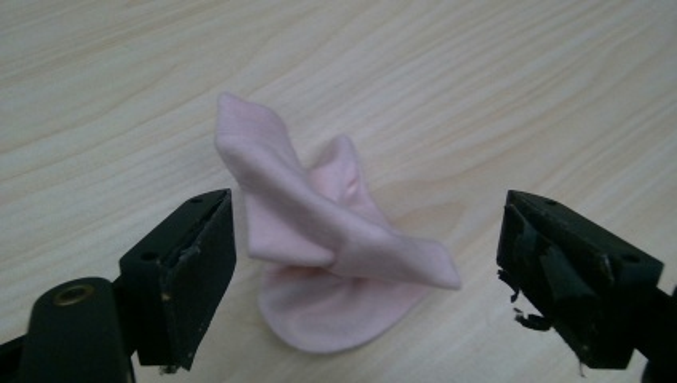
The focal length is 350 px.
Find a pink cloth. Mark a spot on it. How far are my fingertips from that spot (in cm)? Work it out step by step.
Where the fingertips would meet: at (368, 214), depth ≈ 11.4 cm
Pink cloth: at (352, 272), depth ≈ 13.0 cm
Forward = object depth - fingertip depth = 13.0 - 11.4 = 1.6 cm
Right of the fingertips ≈ -0.5 cm
Down from the fingertips ≈ 2.3 cm
Total distance = √(forward² + right² + down²) = √(1.6² + (-0.5)² + 2.3²) = 2.8 cm
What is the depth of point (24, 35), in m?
0.18
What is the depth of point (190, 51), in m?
0.18
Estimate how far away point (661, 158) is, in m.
0.19
